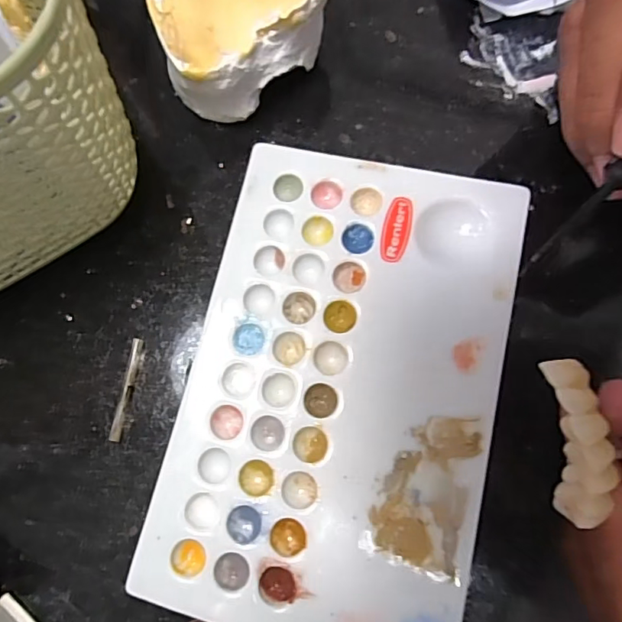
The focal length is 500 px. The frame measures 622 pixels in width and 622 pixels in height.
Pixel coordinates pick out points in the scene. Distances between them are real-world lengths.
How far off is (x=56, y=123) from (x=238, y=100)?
80 millimetres

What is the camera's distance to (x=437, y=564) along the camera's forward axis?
142 mm

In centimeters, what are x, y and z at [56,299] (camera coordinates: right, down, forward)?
(-9.4, -0.4, 17.6)

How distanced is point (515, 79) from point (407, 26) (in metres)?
0.046

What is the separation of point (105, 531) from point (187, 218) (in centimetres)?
11.2

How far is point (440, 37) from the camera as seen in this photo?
0.205 metres

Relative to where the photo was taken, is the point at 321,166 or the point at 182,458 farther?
the point at 321,166

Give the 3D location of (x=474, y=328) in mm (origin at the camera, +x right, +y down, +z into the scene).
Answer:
(50, 6, 162)

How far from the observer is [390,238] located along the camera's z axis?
0.560 ft

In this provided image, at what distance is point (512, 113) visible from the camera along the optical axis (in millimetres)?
197

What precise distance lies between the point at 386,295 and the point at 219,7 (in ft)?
0.384

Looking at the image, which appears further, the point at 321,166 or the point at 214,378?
the point at 321,166

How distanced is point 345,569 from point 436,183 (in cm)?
12.5

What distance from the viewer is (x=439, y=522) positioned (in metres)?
0.145

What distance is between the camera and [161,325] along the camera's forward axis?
174 mm

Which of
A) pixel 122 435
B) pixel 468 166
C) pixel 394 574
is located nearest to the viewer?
pixel 394 574

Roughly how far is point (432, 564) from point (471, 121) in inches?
6.00

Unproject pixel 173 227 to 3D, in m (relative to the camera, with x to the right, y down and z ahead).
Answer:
(-0.052, -0.031, 0.184)

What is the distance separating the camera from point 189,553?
0.478 feet

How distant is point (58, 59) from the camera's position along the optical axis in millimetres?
114

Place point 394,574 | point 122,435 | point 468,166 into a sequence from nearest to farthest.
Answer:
point 394,574 → point 122,435 → point 468,166

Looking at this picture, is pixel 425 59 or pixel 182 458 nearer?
pixel 182 458

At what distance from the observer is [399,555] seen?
14.3cm
